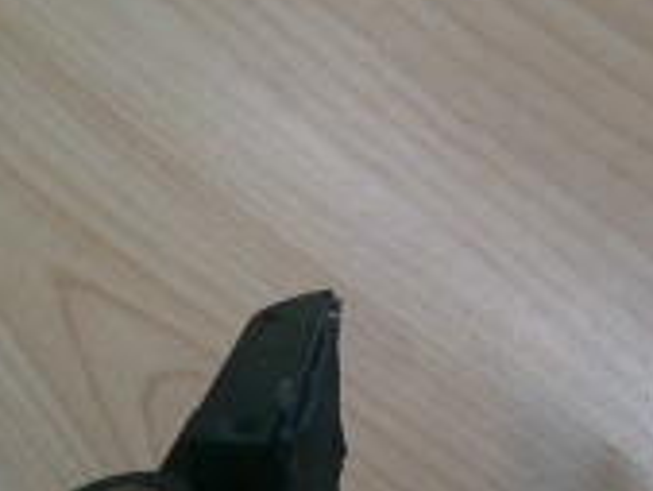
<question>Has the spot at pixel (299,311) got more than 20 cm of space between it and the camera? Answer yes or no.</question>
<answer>No</answer>
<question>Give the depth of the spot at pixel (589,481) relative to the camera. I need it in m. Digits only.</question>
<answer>0.131</answer>
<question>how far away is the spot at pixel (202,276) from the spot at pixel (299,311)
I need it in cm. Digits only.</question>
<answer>6.6</answer>
